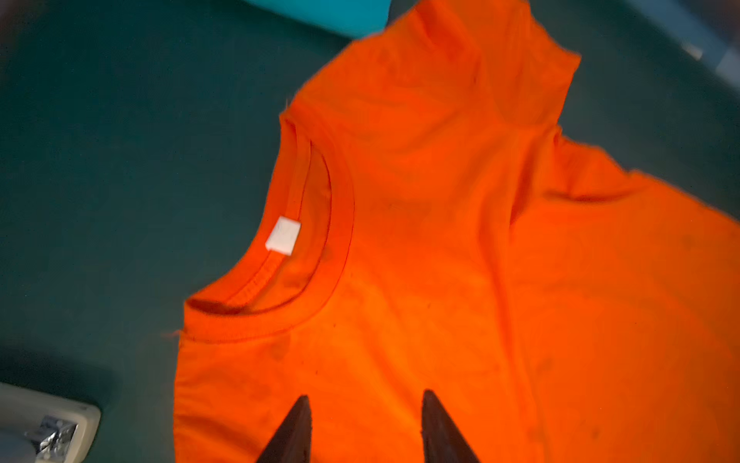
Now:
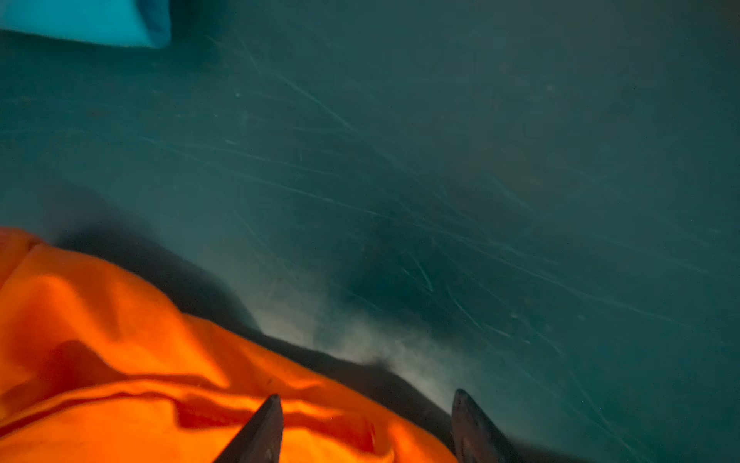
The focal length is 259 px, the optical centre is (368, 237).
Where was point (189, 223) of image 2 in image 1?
[376, 115]
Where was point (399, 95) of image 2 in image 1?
[468, 74]
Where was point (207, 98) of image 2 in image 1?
[390, 62]
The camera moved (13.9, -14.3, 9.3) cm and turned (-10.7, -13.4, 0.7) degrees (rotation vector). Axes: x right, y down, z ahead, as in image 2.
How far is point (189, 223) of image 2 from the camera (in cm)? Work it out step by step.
Same point in image 1: (376, 115)
Lens distortion: small, but non-square pixels can throw off triangulation
Depth ~ 11.6 cm
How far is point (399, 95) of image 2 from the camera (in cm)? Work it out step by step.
Same point in image 1: (468, 74)
Lens distortion: small, but non-square pixels can throw off triangulation
Depth ~ 10.3 cm
